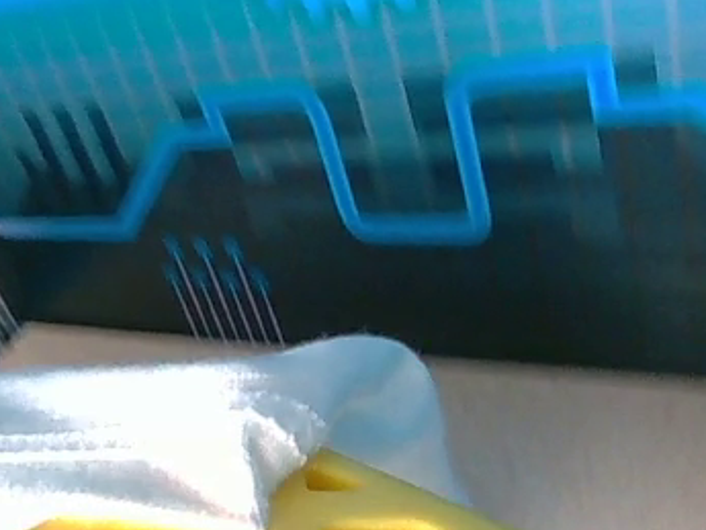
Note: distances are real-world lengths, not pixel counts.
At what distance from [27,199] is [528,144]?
55.0 centimetres

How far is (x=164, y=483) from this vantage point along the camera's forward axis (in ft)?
0.255

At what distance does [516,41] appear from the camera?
55.9 centimetres

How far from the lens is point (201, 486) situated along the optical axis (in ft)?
0.258

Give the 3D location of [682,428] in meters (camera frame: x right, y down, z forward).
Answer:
(0.249, 0.123, 0.659)

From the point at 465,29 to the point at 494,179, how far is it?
0.408ft

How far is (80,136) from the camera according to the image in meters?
0.764

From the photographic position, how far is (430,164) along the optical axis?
646mm

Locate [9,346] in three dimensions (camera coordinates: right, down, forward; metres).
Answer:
(-0.429, 0.103, 0.970)

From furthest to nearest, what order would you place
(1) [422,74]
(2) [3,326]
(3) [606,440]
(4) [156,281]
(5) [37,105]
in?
(2) [3,326], (4) [156,281], (5) [37,105], (3) [606,440], (1) [422,74]

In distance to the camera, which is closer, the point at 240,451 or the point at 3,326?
the point at 240,451

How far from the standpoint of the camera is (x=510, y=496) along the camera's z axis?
0.644 metres

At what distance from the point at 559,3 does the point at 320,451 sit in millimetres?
503

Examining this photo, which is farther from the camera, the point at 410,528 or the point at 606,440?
the point at 606,440

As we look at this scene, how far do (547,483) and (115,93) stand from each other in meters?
0.491

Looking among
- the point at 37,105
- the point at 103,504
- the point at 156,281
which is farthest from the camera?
the point at 156,281

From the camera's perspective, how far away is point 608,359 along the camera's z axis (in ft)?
2.319

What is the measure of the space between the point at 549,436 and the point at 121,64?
1.574 feet

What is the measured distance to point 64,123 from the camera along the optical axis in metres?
0.761

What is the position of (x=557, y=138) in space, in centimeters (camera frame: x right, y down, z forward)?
(14.7, -9.3, 59.5)

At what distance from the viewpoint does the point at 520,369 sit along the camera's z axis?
0.744 m

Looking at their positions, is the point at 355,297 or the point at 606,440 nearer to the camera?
the point at 606,440

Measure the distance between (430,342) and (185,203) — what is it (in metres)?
0.268
